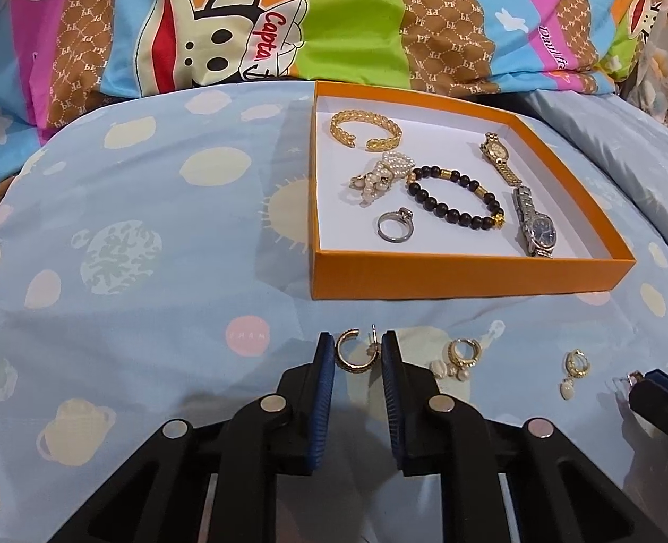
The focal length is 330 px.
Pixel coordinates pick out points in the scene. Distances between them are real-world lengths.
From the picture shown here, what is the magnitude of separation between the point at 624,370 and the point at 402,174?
196 mm

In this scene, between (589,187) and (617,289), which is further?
(589,187)

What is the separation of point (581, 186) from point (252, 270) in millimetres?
243

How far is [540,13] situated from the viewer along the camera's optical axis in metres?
0.36

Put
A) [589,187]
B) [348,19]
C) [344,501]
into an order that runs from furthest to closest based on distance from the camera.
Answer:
[348,19]
[589,187]
[344,501]

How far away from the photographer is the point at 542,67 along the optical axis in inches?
15.15

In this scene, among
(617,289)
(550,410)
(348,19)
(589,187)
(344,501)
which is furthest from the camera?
(348,19)

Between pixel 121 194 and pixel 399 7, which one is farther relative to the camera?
pixel 399 7

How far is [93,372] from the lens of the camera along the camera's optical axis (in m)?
0.11

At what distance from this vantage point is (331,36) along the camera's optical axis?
338mm

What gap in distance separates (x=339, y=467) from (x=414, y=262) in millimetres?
85

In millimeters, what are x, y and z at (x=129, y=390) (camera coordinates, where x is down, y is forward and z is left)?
(49, 109, 85)

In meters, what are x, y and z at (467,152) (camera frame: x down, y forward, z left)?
(-0.104, 0.256, -0.117)

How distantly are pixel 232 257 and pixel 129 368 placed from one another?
7.4cm

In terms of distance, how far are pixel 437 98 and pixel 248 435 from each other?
0.995 feet

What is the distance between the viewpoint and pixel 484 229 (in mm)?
191

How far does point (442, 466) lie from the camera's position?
0.06m

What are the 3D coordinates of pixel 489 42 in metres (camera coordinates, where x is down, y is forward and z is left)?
(-0.331, 0.347, -0.221)

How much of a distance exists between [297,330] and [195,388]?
5.0cm

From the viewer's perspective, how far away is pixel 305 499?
0.09 metres

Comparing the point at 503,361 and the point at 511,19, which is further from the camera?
the point at 511,19

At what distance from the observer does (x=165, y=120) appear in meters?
0.24

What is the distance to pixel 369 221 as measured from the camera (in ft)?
0.60
